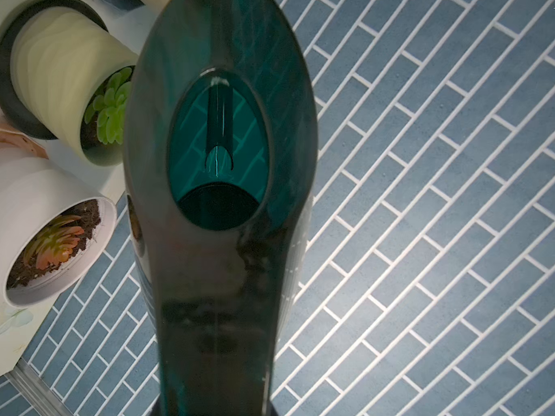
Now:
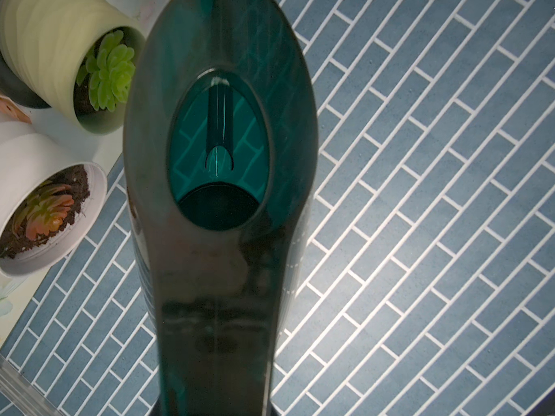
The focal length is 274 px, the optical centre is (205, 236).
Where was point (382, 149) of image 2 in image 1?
[408, 169]
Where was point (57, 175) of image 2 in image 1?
[69, 209]
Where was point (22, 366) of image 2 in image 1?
[42, 371]
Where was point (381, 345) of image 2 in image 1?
[403, 376]
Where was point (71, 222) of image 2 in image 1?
[83, 248]
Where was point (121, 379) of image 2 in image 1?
[134, 390]
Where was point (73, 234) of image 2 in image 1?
[85, 259]
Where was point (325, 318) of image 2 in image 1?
[343, 344]
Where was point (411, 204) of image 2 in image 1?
[440, 228]
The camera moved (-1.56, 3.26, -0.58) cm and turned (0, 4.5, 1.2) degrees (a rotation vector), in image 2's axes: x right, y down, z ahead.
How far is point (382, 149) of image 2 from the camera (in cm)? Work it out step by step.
In image 1: (408, 169)
Lens distortion: small, but non-square pixels can throw off triangulation
Depth by eye ≈ 49.1 cm
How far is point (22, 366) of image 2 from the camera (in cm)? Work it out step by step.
In image 1: (42, 371)
Lens distortion: small, but non-square pixels can throw off triangulation
Depth by eye ≈ 64.2 cm
